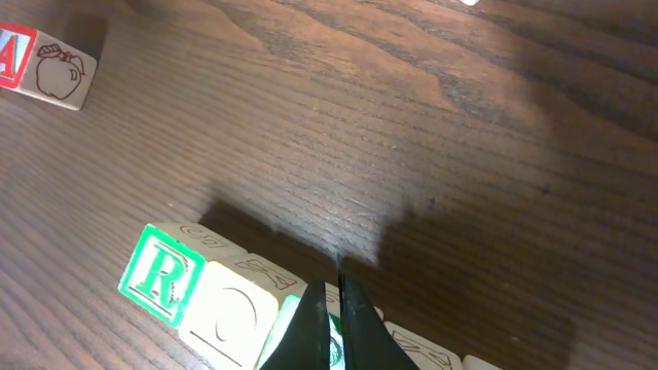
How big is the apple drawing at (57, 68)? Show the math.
True size ~ 2.4 cm
Opposite edges: (43, 93), (68, 51)
Size in pixels = sqrt((68 - 43)**2 + (93 - 51)**2) = 49 px
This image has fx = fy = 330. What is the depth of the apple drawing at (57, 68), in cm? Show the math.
Distance = focal length * true size / size in pixels = 330 * 2.4 / 49 = 16.2 cm
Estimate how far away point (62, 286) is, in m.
0.169
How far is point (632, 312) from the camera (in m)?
0.106
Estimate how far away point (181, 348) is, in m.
0.147
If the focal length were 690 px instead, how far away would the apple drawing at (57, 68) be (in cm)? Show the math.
Distance = focal length * true size / size in pixels = 690 * 2.4 / 49 = 33.8 cm
